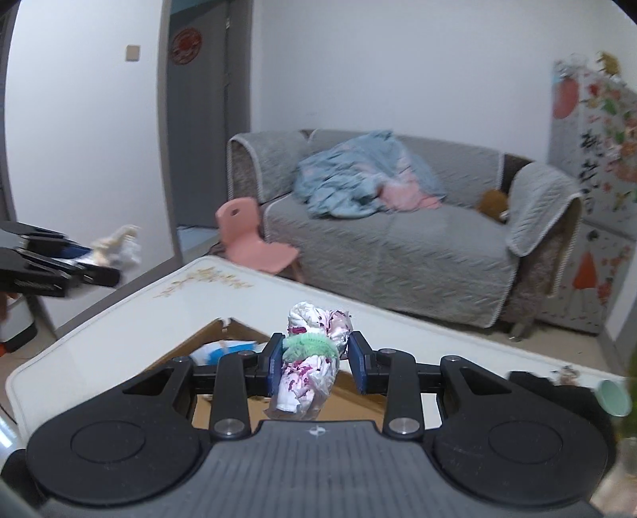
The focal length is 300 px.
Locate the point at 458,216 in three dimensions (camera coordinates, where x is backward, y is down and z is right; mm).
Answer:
(-1295, -267, 690)

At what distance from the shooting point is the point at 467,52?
1183 mm

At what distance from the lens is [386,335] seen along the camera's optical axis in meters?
0.483

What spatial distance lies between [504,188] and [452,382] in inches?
64.20

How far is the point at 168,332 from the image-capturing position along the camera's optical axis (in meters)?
0.474

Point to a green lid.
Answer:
(613,399)

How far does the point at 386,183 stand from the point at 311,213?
40.2 cm

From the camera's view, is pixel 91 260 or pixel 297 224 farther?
pixel 297 224

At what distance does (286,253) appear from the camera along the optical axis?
4.388ft

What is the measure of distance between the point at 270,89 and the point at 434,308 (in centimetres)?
181.3

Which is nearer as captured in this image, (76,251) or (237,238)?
(76,251)

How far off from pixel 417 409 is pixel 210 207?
246.2cm

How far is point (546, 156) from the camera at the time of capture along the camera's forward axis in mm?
1215

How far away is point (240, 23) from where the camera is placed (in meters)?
1.534

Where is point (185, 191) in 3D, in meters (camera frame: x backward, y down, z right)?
(-2.219, -0.664, -1.087)

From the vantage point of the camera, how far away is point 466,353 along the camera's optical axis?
434 mm

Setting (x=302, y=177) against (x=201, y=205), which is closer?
(x=302, y=177)

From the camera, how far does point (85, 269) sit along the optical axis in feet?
0.604

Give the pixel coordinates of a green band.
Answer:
(310, 346)
